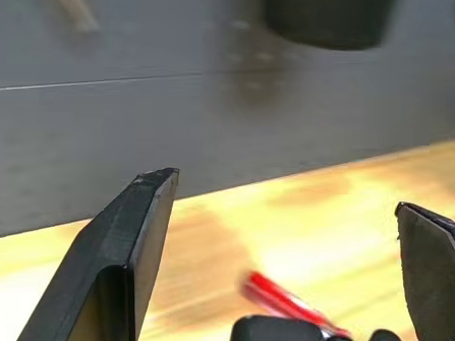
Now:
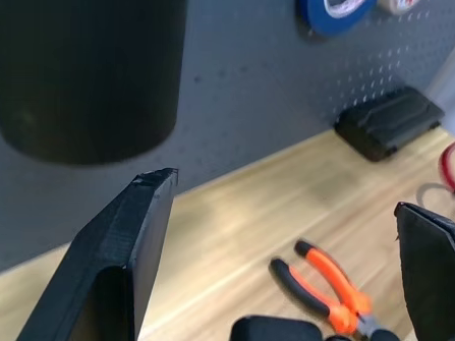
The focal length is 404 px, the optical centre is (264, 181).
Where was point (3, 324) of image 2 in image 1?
[171, 240]
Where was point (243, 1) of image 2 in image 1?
out of view
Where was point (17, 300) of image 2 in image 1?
[183, 225]
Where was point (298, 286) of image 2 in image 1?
hidden
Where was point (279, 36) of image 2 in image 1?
[444, 22]
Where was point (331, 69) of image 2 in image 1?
out of view
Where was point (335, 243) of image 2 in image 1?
out of view
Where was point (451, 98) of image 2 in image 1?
out of view
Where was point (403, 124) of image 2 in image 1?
out of view
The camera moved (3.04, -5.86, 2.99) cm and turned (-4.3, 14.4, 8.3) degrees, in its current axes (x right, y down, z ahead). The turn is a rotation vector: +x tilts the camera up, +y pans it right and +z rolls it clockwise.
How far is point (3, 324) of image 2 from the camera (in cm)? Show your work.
Match in image 1: (171, 240)
Lens distortion: small
Without the rotation = (171, 240) rotated by (4.3, -14.4, -8.3) degrees = (65, 235)
Parallax in y = 235 - 324 = -89 px
Pixels from centre = 235 - 181 = 54 px
Depth = (focal length * move down - pixels from centre * move ahead) / parallax = (404 * (-5.86) - 54 * 2.99) / (-89) = (-2367.44 - 161.46) / (-89) = -2528.9 / (-89) = 28.4 cm
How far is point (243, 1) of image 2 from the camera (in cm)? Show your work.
Match in image 1: out of view, so can't triangulate
Depth: about 27.2 cm
